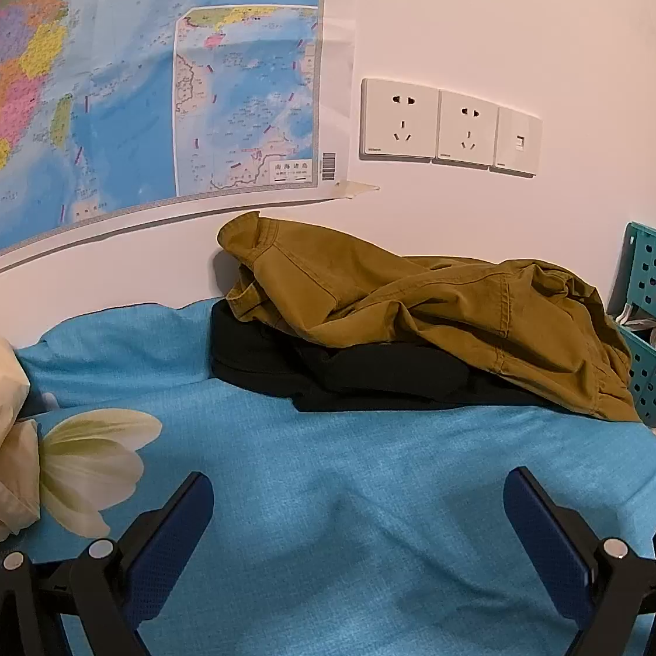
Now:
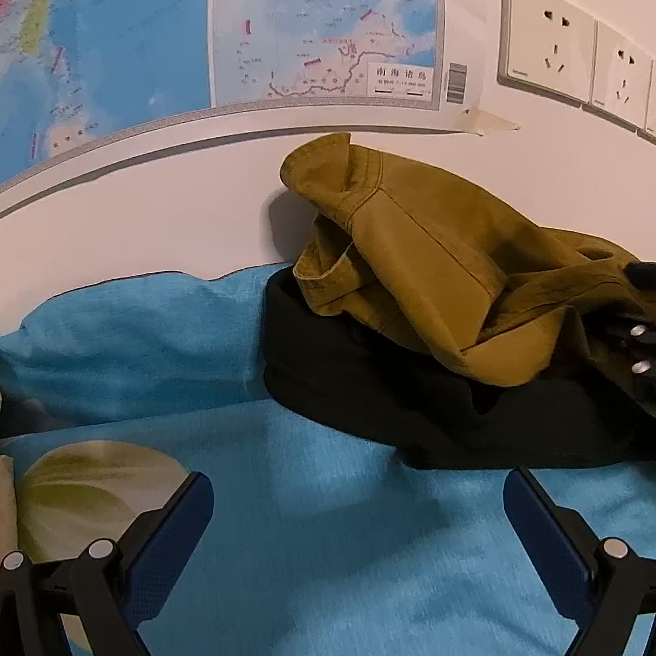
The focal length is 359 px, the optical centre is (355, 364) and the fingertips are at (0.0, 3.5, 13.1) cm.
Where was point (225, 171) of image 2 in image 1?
[185, 237]
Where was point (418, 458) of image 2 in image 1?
[303, 404]
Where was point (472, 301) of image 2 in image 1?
[323, 303]
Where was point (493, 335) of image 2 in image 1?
[332, 319]
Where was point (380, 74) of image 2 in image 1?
[277, 168]
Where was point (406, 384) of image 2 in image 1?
[292, 358]
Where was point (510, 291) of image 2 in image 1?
[359, 298]
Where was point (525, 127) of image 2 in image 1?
[384, 186]
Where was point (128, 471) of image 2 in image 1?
[122, 426]
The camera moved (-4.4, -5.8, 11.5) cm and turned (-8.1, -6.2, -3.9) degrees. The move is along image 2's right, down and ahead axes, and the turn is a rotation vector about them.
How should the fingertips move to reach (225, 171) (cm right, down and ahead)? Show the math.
Match in image 1: (185, 237)
Lens distortion: too large to triangulate
Estimated depth ≈ 18.9 cm
Right of the camera ≈ -8.1 cm
Down from the camera ≈ -12.0 cm
From the fingertips = (right, down, depth) − fingertips = (-8.1, -12.0, 18.9) − (0.0, 3.5, 13.1) = (-8.1, -15.5, 5.8) cm
Between the fingers? no
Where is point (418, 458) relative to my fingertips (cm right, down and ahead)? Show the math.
Match in image 1: (303, 404)
Lens distortion: small
With the camera's turn undone = (303, 404) rotated by (8.1, 6.2, 3.9) degrees = (342, 351)
Shift in y = 351 − 458 = -107 px
Pixels from centre = 351 − 364 = -13 px
Depth = (focal length × move down − pixels from centre × move ahead) ÷ shift = (359 × (-5.8) − (-13) × 11.5) ÷ (-107) = (-2082.2 − (-149.5)) ÷ (-107) = -1932.7 ÷ (-107) = 18.1 cm
Right of the camera ≈ 3.3 cm
Down from the camera ≈ 4.9 cm
From the fingertips = (right, down, depth) − fingertips = (3.3, 4.9, 18.1) − (0.0, 3.5, 13.1) = (3.3, 1.4, 5.0) cm
Between the fingers? no
